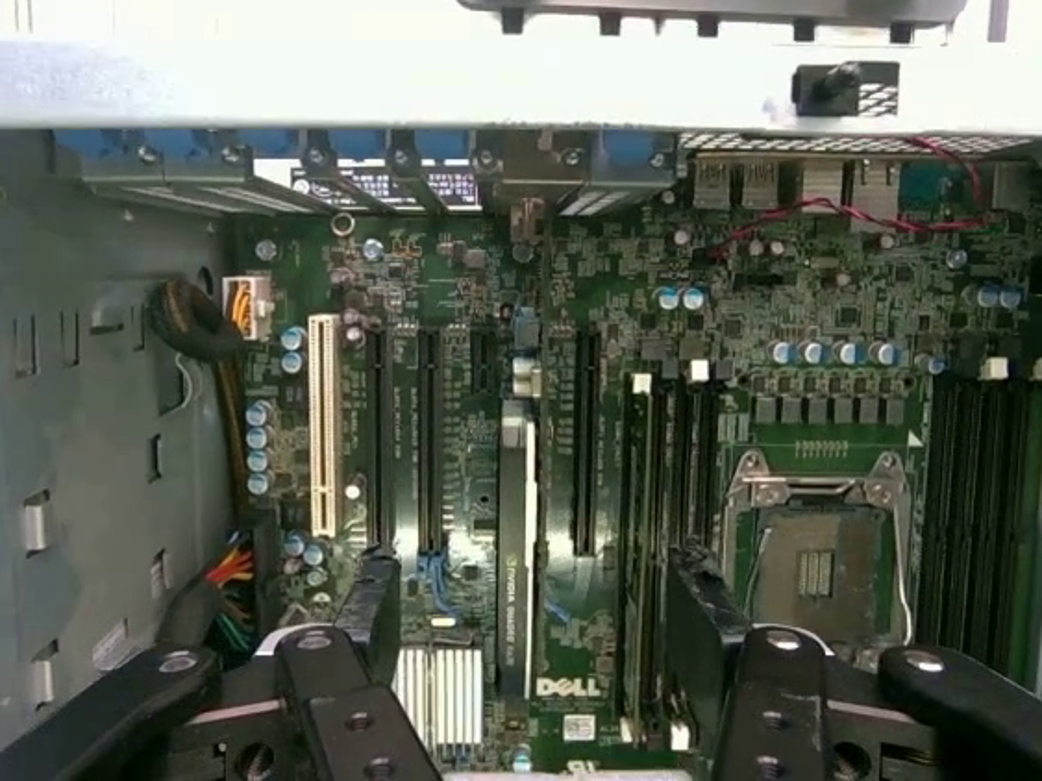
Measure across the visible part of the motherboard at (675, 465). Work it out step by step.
Actual size ≈ 31.5 cm
Edge pixels: (247, 483), (1034, 450)
Apparent size = √((1034 − 247)² + (483 − 450)²) = 788 px
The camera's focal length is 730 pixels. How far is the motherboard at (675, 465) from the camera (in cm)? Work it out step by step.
Depth = focal length × actual size / apparent size = 730 × 31.5 / 788 = 29.2 cm
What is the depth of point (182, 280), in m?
0.235
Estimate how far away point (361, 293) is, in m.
0.286
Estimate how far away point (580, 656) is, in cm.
30.0
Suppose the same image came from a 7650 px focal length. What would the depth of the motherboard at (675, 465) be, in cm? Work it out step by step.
Depth = focal length × actual size / apparent size = 7650 × 31.5 / 788 = 305.8 cm
